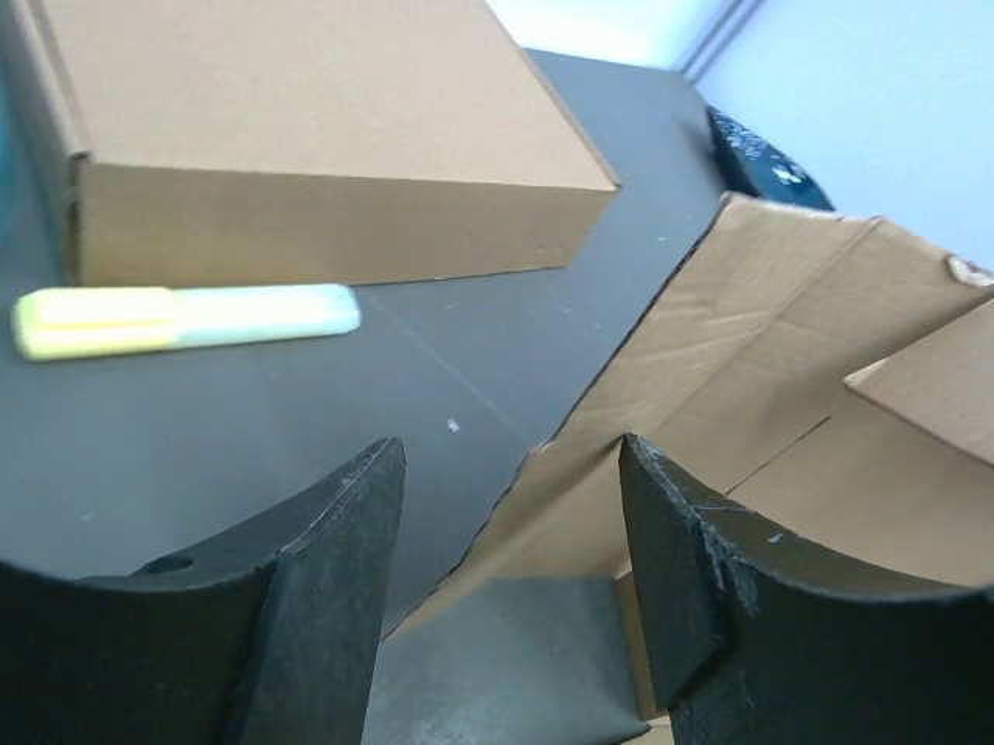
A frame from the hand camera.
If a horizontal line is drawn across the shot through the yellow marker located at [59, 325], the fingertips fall below it.
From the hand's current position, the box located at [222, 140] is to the left.
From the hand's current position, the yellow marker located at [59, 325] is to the left.
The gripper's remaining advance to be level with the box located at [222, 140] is 11.5 cm.
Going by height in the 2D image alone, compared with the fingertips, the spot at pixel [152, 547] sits lower.
